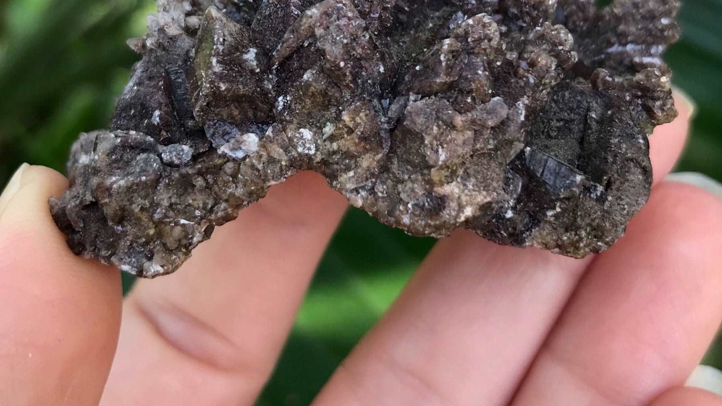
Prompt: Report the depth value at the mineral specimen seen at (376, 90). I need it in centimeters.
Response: 12.4

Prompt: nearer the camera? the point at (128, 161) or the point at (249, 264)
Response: point at (128, 161)

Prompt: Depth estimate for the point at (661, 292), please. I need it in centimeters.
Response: 13.9

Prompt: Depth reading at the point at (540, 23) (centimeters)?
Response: 12.9

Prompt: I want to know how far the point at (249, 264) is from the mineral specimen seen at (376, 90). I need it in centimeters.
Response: 3.5

